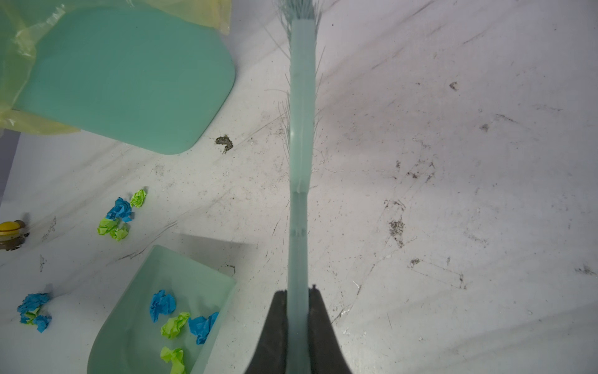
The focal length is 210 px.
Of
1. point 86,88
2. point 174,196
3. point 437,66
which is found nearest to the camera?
point 86,88

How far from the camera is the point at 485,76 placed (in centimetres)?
23.7

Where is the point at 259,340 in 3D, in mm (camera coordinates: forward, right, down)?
(67, -11, 48)

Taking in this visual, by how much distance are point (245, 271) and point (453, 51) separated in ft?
1.176

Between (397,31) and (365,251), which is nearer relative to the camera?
(365,251)

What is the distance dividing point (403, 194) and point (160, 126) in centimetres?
30.1

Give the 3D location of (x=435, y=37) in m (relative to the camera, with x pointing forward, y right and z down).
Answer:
(0.259, 0.174, -0.166)

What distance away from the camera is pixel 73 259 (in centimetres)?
35.3

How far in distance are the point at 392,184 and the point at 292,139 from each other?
195 mm

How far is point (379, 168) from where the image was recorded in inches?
9.83

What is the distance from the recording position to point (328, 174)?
26.4 cm

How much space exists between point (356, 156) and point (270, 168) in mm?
114

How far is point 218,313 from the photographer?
0.224m

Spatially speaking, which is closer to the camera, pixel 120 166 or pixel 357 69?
pixel 357 69

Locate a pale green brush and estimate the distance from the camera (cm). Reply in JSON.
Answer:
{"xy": [301, 129], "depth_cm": 8.3}

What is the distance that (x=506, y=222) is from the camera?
20.8 cm

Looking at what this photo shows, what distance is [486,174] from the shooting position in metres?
0.220

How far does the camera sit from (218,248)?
0.285m
